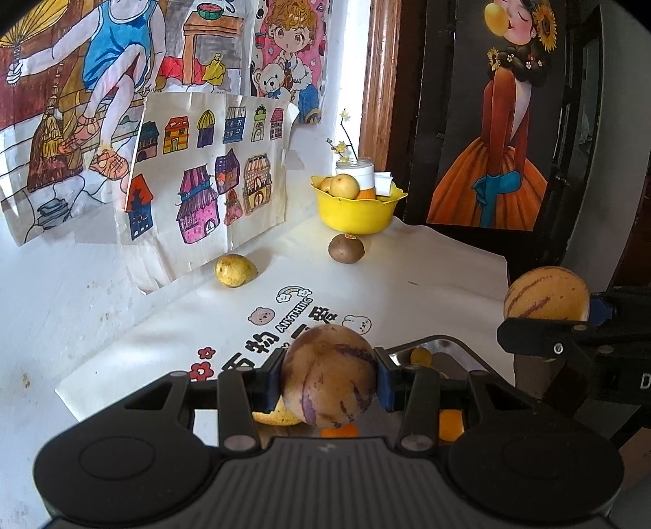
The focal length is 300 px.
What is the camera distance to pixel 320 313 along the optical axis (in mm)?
430

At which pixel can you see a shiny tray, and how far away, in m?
(433,347), 0.375 m

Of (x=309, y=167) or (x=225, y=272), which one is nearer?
(x=225, y=272)

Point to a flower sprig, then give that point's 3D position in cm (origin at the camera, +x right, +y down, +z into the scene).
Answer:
(340, 147), at (2.9, -31.3, 65.0)

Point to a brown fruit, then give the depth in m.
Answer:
(345,248), 0.534 m

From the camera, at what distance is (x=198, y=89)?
32.3cm

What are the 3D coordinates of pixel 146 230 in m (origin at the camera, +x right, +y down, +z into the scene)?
(-0.238, -0.068, 0.341)

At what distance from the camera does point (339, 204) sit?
0.59 m

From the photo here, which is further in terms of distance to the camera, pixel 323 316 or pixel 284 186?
pixel 284 186

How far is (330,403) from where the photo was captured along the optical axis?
11.5cm

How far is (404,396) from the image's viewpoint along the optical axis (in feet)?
0.35

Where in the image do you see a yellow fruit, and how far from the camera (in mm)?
(345,186), 561 mm

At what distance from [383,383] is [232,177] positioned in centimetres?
43.2

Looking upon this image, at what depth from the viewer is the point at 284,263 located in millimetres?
543

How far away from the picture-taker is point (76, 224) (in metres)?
0.24

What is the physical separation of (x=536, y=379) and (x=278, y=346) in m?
1.23

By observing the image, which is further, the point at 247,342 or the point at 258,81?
the point at 258,81

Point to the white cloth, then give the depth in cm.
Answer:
(427, 277), 53.9 cm

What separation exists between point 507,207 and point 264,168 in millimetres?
990

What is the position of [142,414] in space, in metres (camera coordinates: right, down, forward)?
(-0.049, 0.035, 0.063)

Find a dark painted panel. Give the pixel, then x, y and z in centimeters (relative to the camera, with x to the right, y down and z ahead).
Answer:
(488, 122), at (55.9, -55.7, 83.1)

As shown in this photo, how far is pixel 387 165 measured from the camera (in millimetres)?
720

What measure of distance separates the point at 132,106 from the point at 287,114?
32.0 centimetres
